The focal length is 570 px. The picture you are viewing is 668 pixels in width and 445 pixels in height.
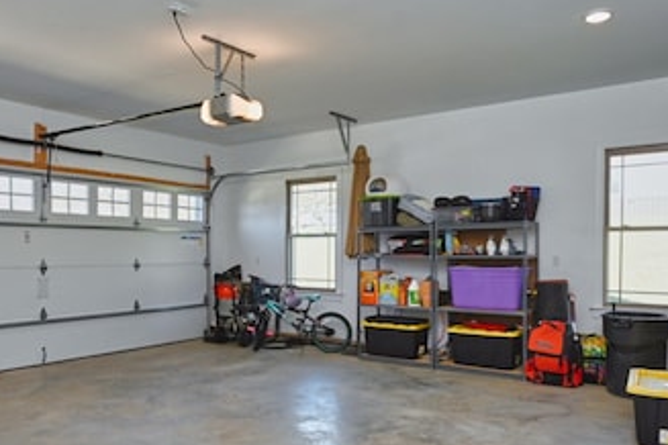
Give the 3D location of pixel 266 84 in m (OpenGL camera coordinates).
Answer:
(-0.64, 1.26, -5.36)

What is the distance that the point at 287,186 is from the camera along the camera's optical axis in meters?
7.87

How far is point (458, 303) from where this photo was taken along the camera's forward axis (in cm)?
595

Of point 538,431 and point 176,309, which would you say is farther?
point 176,309

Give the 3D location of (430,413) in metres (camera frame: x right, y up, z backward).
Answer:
(0.72, -1.46, -4.33)

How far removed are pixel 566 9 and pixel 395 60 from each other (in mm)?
1359

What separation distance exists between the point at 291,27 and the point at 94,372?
3.90m

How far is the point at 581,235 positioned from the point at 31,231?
5652mm

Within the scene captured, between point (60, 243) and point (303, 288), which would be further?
point (303, 288)

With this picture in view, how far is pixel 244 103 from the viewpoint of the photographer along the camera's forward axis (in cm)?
436

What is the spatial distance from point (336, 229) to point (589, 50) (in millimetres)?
3721

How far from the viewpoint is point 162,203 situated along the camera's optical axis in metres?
7.50

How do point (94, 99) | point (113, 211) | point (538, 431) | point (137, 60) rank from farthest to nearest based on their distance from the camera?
point (113, 211)
point (94, 99)
point (137, 60)
point (538, 431)

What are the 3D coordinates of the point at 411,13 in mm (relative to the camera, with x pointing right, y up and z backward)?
(499, 1366, -3874)

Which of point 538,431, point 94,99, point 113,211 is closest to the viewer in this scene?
point 538,431

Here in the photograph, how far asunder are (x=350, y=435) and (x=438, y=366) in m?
2.32

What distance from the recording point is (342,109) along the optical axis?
6385 mm

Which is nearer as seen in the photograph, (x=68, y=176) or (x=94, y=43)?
(x=94, y=43)

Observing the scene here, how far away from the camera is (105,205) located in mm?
6756

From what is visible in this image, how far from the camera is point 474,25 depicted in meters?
4.11

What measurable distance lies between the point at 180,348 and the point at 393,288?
2.80 metres

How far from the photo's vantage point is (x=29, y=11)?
146 inches

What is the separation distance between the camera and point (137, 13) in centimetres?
375
